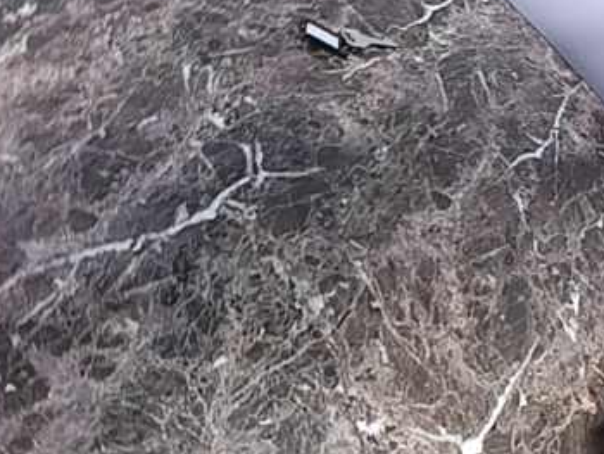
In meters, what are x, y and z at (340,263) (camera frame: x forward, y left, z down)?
(0.369, -0.024, 0.023)

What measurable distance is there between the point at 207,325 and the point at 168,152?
112 mm

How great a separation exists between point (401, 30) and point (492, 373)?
0.988 feet

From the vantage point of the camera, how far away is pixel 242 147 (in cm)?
38.3

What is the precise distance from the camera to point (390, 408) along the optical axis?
33.5 cm

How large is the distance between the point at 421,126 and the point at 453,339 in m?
0.17

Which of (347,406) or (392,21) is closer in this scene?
(347,406)

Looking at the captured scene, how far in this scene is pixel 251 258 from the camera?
35.0 centimetres

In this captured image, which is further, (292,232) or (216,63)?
(216,63)

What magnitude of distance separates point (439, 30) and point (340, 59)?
12.7cm

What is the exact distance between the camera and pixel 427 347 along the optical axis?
362 mm

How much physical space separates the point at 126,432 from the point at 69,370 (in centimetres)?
4.3

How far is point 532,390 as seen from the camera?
14.73 inches

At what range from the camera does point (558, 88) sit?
54.9cm

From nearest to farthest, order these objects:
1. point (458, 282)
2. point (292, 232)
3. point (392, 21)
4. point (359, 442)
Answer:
point (359, 442) < point (292, 232) < point (458, 282) < point (392, 21)

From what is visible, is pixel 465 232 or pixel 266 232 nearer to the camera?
pixel 266 232

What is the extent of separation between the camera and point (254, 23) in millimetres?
438

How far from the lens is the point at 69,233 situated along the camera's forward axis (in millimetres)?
318

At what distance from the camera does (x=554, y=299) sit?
418 millimetres

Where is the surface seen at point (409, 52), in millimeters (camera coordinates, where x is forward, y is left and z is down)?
(485, -89, -149)

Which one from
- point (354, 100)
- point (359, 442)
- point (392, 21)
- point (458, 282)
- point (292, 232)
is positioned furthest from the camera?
point (392, 21)

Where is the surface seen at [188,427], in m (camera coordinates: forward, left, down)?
(0.293, 0.060, 0.103)

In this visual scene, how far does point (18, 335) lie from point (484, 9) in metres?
0.52
